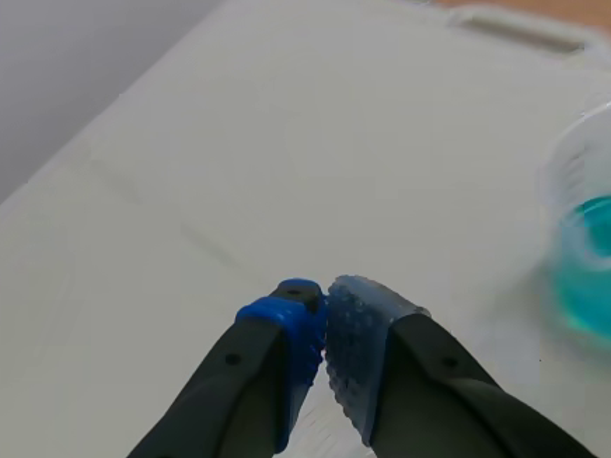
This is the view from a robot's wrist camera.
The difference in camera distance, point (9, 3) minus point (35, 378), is 0.184 meters.
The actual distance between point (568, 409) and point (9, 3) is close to 0.586 meters.
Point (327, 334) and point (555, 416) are 0.196 meters apart.
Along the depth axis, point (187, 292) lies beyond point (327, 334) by 0.246 meters.
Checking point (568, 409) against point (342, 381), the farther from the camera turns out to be point (568, 409).
